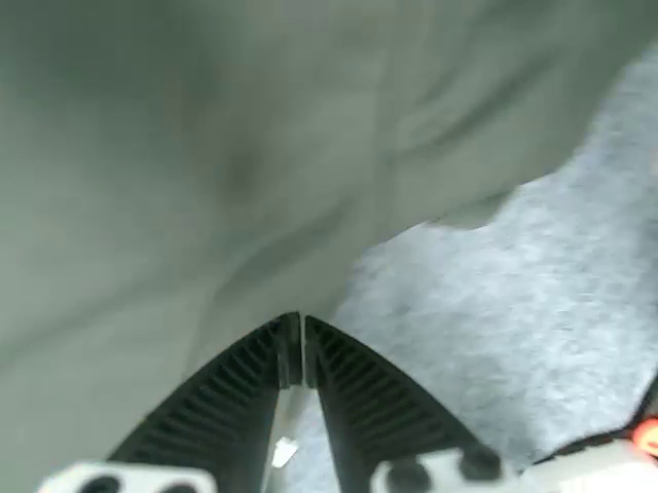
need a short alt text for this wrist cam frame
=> A black two-finger gripper over grey-green fabric lying on a mottled grey surface.
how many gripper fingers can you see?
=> two fingers
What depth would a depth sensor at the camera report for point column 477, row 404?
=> 22.4 cm
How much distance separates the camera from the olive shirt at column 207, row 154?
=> 17.0 cm
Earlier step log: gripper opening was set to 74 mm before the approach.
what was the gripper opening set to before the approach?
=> 74 mm
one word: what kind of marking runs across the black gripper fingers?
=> ridges
